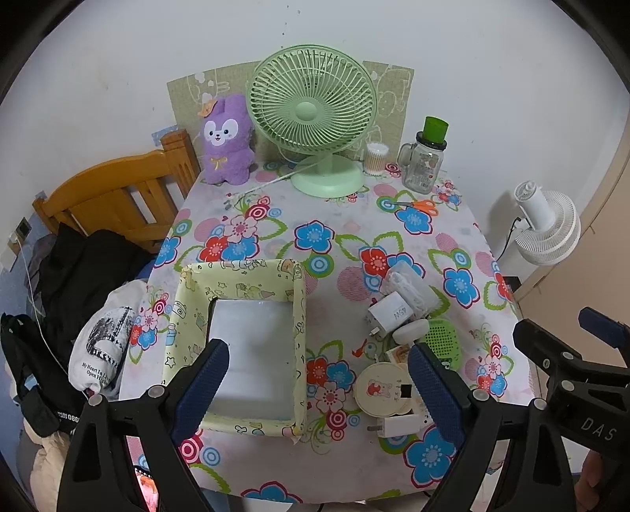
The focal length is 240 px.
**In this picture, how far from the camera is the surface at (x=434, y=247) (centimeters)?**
43 cm

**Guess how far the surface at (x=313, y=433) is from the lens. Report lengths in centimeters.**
26 cm

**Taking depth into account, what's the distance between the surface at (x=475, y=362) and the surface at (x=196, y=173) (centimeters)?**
78 cm

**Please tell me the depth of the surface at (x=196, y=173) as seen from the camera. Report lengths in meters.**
0.57 m

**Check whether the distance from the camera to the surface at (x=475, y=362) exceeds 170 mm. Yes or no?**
Yes

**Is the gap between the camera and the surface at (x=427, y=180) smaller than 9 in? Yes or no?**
No

